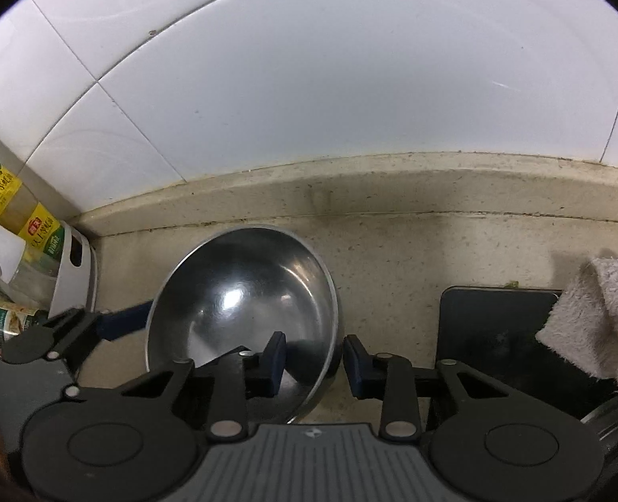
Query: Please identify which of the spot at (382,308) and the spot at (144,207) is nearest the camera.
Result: spot at (382,308)
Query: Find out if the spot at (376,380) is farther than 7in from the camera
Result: No.
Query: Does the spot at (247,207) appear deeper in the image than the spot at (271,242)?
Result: Yes.
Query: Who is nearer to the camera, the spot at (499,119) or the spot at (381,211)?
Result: spot at (499,119)
